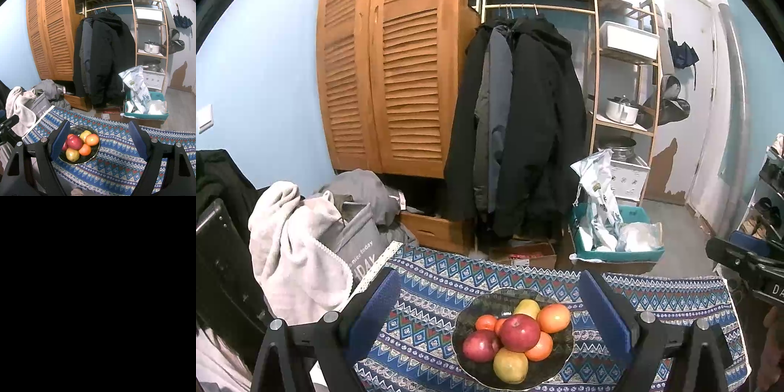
Range to the plate located at x=93, y=153? (in cm) Digits only. 38.1
Find the depth of the surface at x=149, y=99. (in cm) Digits only. 69.2
Quick one: depth of the surface at x=62, y=22? (in cm) Digits only. 57.3
The surface at x=106, y=143 and the surface at x=59, y=69: how much farther off is the second one? (in cm) Digits only. 48.7
Quick one: depth of the surface at x=106, y=40? (in cm) Digits only. 56.9
Report the depth value at the surface at x=139, y=58. (in cm) Digits only. 91.2
What's the distance from my viewpoint to the surface at x=146, y=44? (in cm) Digits only. 65.2
